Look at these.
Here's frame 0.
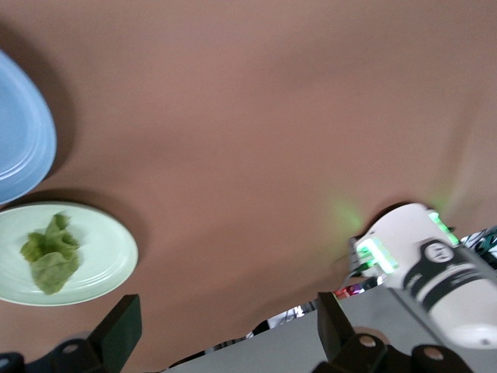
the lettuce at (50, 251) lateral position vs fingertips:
0.25 m to the left
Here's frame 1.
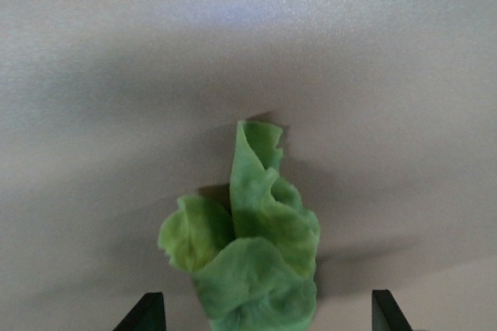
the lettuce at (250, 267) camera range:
0.13 m
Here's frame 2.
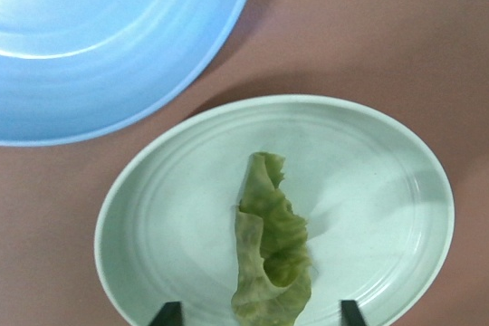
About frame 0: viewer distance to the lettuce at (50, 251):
0.39 m
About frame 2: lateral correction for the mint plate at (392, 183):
Right
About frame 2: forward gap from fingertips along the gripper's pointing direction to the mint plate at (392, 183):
0.03 m
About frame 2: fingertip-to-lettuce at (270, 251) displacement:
0.00 m to the right; 0.02 m up; 0.03 m forward
